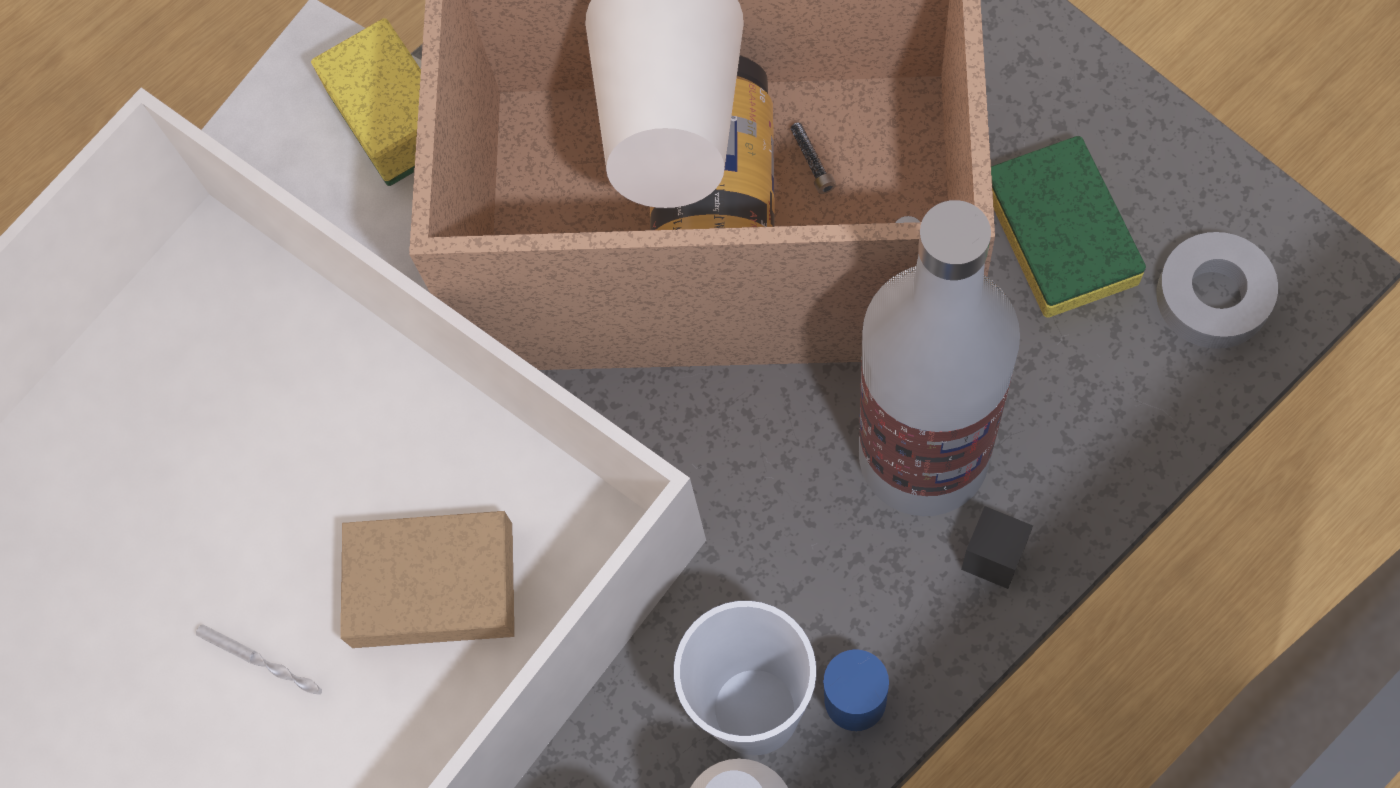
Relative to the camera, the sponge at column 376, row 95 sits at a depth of 109.8 cm.
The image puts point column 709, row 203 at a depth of 101.5 cm.
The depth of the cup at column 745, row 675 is 99.3 cm.
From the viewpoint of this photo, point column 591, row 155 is 111.5 cm away.
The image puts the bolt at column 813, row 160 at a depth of 109.2 cm.
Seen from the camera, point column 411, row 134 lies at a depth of 108.8 cm.
